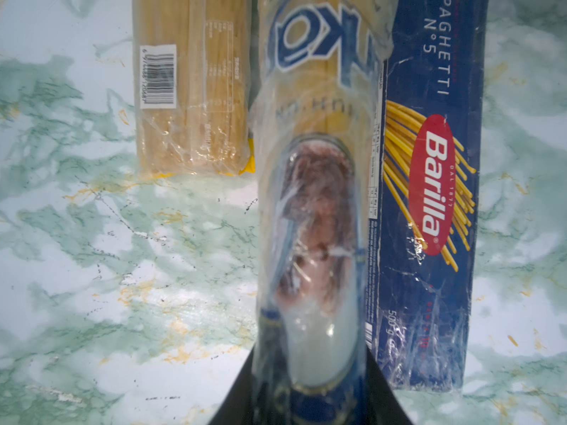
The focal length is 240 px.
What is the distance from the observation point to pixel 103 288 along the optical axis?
0.204 m

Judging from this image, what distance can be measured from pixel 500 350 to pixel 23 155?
407mm

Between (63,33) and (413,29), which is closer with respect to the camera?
(413,29)

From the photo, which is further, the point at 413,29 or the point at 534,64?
the point at 534,64

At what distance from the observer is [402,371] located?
0.495 feet

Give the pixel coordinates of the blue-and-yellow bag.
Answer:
[314,205]

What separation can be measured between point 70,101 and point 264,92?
20.9cm

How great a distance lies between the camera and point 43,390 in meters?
0.212

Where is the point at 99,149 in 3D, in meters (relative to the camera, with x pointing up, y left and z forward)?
(0.046, 0.142, 0.199)

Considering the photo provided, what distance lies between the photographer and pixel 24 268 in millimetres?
208

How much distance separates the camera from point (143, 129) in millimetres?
162

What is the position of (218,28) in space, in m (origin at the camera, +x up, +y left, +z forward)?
(0.110, 0.040, 0.152)

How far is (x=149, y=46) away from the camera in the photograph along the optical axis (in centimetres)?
15.8

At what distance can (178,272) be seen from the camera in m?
0.199

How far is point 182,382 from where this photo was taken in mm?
204

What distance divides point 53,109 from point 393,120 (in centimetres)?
25.4

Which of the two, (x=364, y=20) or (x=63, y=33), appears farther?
(x=63, y=33)

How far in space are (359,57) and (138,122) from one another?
0.153 m
